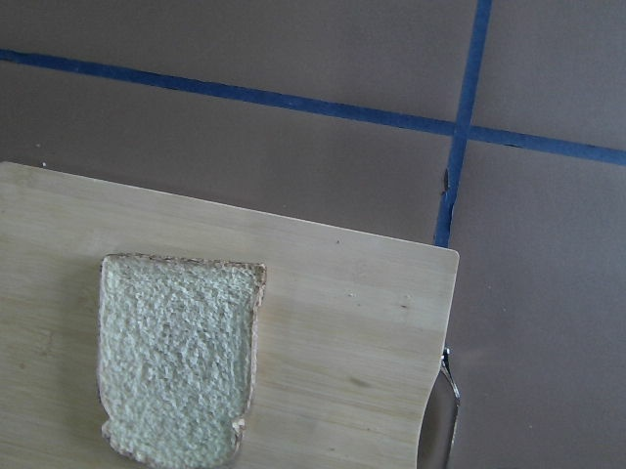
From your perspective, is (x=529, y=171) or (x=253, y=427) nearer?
(x=253, y=427)

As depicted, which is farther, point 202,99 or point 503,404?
point 202,99

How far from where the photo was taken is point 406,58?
32.8 centimetres

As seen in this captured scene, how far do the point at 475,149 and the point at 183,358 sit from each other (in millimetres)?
247

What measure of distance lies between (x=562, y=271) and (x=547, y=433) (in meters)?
0.111

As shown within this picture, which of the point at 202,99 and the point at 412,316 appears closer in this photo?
the point at 412,316

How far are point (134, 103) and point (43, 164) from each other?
0.270 feet

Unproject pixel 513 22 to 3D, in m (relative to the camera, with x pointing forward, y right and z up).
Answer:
(0.325, 0.143, 0.152)

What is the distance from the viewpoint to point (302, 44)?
1.091 feet

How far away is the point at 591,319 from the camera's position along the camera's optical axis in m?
0.310

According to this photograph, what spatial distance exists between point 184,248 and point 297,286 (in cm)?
8.3

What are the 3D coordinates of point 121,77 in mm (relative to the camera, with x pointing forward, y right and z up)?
(339, -144, 117)

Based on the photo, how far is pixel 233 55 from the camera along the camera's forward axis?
33.5cm

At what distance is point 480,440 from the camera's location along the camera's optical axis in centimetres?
30.8

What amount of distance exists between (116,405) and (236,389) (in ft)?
0.267

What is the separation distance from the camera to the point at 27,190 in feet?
1.062

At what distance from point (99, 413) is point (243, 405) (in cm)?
10.0

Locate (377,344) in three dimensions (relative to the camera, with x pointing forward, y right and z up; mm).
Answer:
(300, 42, -74)

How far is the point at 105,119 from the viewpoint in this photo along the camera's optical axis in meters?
0.337

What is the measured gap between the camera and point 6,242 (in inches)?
12.55

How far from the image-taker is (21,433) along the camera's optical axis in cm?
30.5
